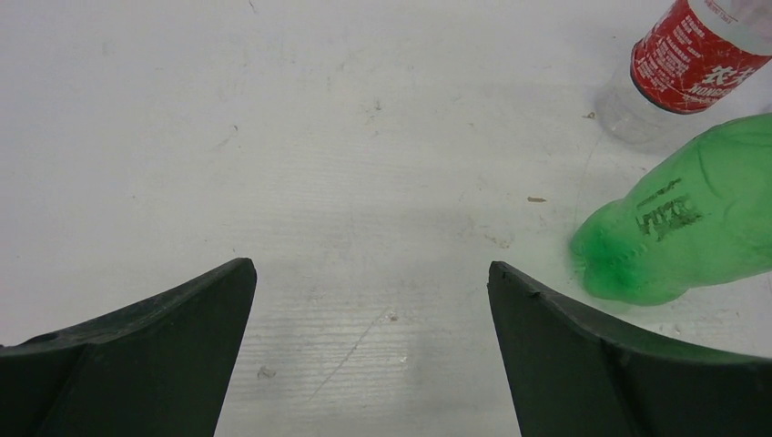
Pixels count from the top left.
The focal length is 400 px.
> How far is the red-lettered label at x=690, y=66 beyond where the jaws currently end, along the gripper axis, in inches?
5.1
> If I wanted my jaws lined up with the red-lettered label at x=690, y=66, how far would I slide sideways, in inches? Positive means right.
7.0
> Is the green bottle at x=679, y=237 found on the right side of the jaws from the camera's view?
Yes.
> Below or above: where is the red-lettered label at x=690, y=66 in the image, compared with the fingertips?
Above.
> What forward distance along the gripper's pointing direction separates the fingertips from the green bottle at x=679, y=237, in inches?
0.8
